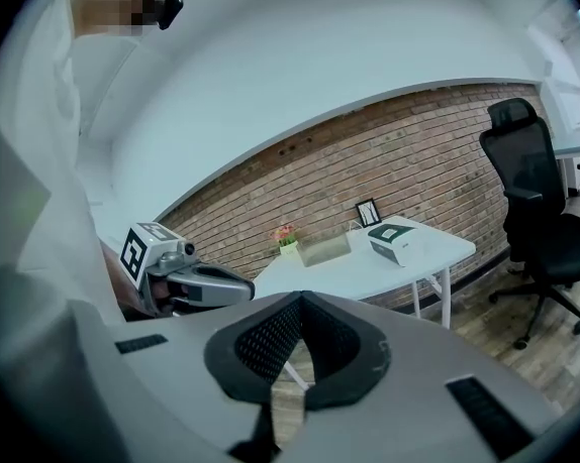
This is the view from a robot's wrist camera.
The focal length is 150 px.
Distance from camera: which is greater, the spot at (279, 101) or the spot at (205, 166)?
the spot at (205, 166)
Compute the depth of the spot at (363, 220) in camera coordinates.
0.808 m
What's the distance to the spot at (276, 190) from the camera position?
0.964 m
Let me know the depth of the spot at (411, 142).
0.662 m
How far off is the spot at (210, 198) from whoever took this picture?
1.130 m
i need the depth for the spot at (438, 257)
0.273 m
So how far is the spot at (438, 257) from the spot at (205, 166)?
1.241 m
